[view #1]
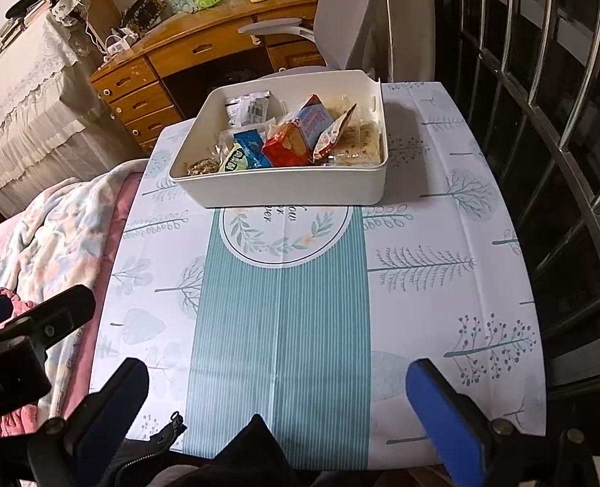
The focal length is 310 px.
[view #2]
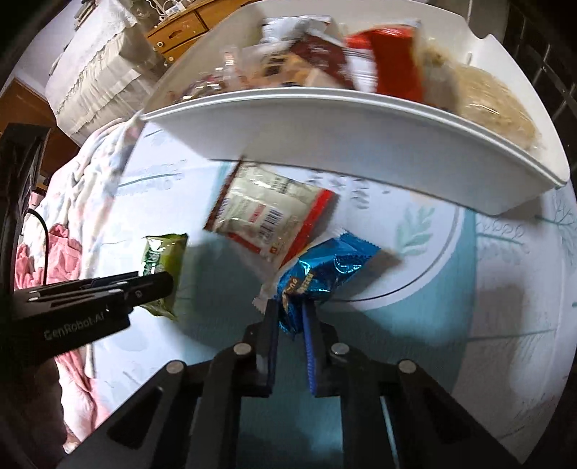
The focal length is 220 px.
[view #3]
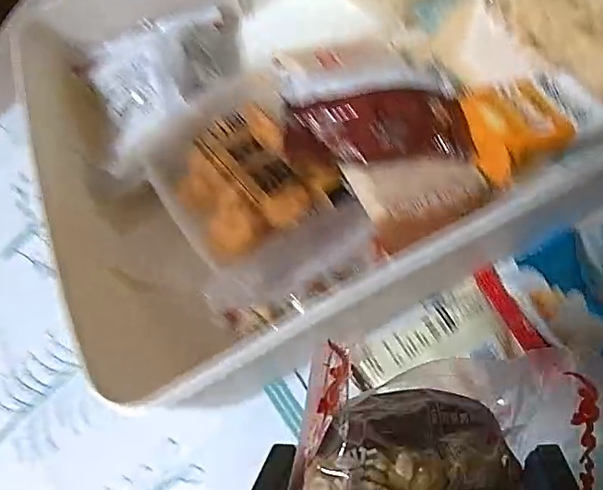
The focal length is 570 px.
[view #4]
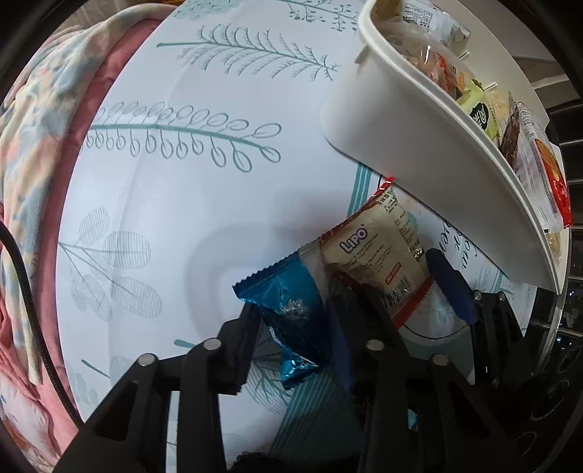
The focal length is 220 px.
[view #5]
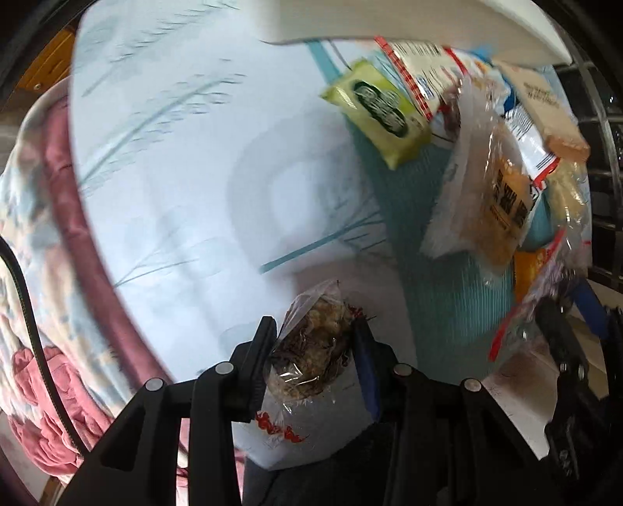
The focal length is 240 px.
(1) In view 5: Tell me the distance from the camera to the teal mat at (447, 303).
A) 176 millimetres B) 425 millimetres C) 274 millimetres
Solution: A)
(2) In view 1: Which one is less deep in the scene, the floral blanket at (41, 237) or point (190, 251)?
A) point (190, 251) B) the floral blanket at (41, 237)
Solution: A)
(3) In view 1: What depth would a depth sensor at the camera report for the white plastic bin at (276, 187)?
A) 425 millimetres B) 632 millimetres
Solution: A)
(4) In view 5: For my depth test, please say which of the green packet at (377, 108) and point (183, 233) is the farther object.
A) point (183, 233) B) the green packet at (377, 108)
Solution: A)
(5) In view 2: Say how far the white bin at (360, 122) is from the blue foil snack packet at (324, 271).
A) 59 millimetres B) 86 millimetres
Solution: B)
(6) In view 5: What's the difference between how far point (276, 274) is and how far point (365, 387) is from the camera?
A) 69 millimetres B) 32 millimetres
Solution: A)
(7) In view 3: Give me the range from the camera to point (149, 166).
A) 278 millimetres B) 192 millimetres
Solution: A)
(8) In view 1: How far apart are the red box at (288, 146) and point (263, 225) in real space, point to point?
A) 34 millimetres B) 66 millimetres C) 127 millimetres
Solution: C)
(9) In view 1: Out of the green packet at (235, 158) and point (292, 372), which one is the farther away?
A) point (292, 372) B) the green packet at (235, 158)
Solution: B)
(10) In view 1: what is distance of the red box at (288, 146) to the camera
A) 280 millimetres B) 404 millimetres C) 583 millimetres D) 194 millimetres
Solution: B)
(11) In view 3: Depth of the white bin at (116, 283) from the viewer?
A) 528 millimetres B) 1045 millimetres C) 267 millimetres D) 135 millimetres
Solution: C)
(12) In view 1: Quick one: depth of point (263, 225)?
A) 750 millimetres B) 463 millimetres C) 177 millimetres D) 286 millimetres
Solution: B)
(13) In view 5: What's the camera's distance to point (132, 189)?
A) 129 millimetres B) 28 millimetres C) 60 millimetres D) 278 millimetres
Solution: A)
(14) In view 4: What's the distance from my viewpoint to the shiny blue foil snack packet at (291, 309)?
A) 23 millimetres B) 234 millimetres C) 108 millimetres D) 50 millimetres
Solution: C)
